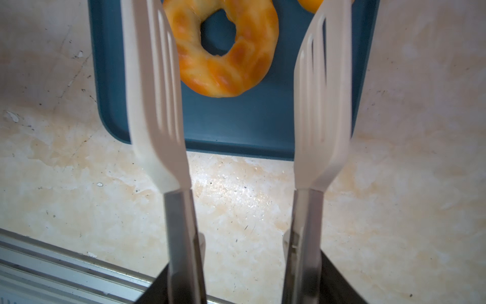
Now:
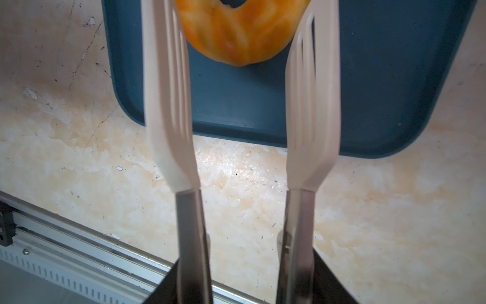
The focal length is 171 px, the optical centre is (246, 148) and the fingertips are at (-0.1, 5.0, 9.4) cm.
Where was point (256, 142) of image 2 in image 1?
[227, 153]
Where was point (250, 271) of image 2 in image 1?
[227, 276]
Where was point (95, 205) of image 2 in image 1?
[72, 224]
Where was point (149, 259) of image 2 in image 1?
[127, 275]
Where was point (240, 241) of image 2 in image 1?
[216, 246]
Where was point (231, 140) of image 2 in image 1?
[206, 153]
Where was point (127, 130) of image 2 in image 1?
[109, 147]
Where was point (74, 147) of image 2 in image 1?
[53, 166]
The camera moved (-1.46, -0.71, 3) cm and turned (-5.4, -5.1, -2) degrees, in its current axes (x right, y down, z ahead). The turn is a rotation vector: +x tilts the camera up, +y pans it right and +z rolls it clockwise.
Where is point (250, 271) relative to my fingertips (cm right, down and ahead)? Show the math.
Same point in image 1: (227, 276)
Lens distortion: small
Without the rotation = (227, 276) rotated by (5.4, 5.1, 2) degrees = (239, 251)
Parallax in y = 251 - 271 = -20 px
Pixels from centre = 251 - 148 = 103 px
Depth = (focal length * move down - pixels from centre * move ahead) / parallax = (171 * (-0.71) - 103 * 3) / (-20) = (-121.41 - 309) / (-20) = -430.41 / (-20) = 21.5 cm
Right of the camera: about 0.5 cm
Down from the camera: about 14.6 cm
Offset = (right, down, depth) - fingertips = (0.5, 14.6, 21.5) - (-0.1, 5.0, 9.4) = (0.6, 9.6, 12.1) cm
Between the fingers? no
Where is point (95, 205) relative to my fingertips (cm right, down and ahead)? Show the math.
Same point in image 1: (72, 224)
Lens distortion: small, but non-square pixels can throw off triangulation
Depth by eye: about 22.7 cm
Right of the camera: about -20.1 cm
Down from the camera: about 7.2 cm
Offset = (right, down, depth) - fingertips = (-20.1, 7.2, 22.7) - (-0.1, 5.0, 9.4) = (-20.0, 2.2, 13.3) cm
Between the fingers? no
